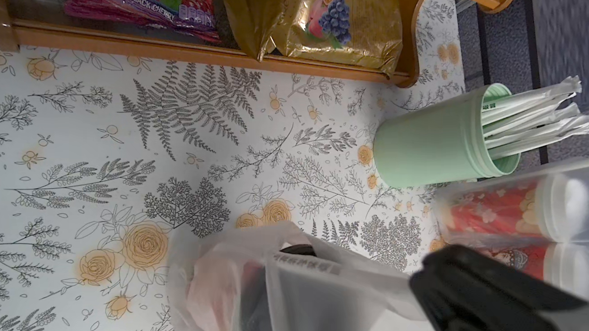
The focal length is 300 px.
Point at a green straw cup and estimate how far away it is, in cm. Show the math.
Pixel: (430, 145)
Edge pixels: (439, 103), (450, 181)
Size in pixels = sqrt((450 - 439)**2 + (181 - 103)**2) = 79 px
Real size ~ 9.5 cm
Distance from the camera = focal length * real size / size in pixels = 300 * 9.5 / 79 = 36.1 cm
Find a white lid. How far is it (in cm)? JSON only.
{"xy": [561, 192], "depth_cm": 40.1}
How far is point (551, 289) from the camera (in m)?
0.069
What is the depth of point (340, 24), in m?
0.361
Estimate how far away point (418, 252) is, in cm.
51.4
